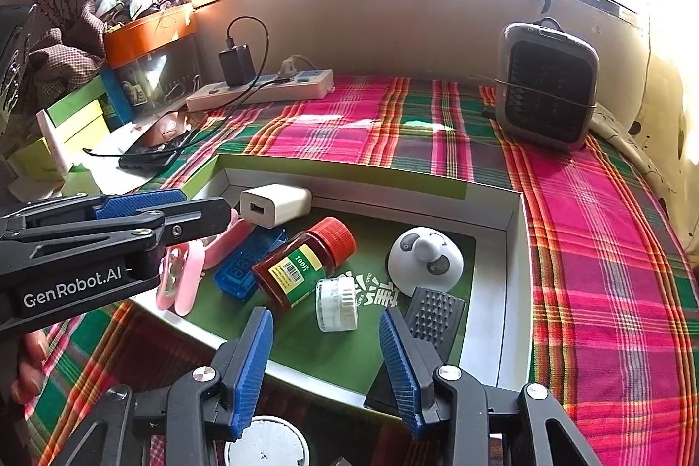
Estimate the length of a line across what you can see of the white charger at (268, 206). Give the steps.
Actual size ≈ 5.0 cm
Edge pixels: (239, 206), (311, 206)
Size in the image = 311 − 239 = 72 px
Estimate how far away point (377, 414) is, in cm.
9.7
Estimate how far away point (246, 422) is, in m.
0.070
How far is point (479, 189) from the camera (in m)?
0.174
